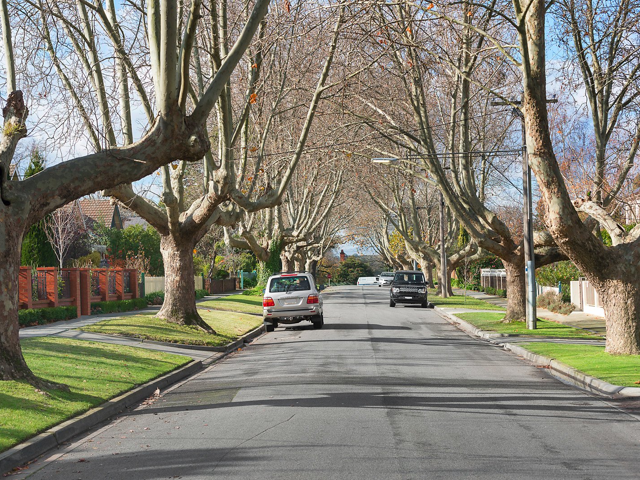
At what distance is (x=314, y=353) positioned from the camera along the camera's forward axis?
1605 cm

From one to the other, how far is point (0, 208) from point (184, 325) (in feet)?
34.5

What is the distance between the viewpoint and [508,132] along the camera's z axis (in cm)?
3205

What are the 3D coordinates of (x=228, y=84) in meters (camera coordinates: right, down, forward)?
(-2.30, -3.89, 16.84)

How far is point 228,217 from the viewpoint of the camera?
71.6 ft

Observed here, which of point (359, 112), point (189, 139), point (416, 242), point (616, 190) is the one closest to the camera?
point (189, 139)

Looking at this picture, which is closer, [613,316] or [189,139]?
[189,139]

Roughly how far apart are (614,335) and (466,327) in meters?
10.1

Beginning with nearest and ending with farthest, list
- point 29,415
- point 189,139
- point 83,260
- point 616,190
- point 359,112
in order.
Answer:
point 29,415 < point 189,139 < point 616,190 < point 359,112 < point 83,260

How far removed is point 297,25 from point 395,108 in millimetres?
12734

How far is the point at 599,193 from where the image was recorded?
21.7 meters

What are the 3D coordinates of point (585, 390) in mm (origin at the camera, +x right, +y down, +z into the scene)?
(4364, 2480, 11133)

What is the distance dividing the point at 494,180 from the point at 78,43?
29515 millimetres

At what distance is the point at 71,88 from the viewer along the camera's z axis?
1449 centimetres

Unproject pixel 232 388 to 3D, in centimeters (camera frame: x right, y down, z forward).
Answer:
(-147, 249, 1126)

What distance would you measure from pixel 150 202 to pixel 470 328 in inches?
469

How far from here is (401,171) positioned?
142 ft

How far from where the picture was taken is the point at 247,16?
675 inches

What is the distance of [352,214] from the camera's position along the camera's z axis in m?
75.2

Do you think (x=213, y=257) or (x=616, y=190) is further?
(x=213, y=257)

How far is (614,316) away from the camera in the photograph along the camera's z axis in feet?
47.7

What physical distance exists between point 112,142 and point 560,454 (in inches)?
442

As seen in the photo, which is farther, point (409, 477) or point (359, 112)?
point (359, 112)
